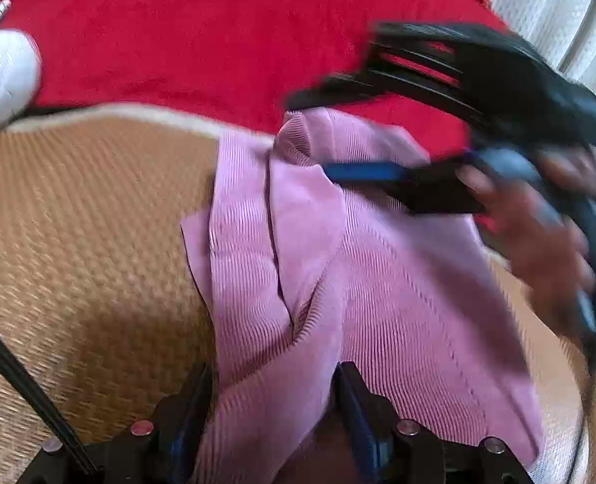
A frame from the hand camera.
Can you see the pink ribbed garment? -> Yes
Taking depth into account, what's the distance between the spot at pixel (x=312, y=73) and the spot at pixel (x=379, y=255)? Use cm. -> 39 cm
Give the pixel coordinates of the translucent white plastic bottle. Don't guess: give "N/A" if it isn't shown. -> N/A
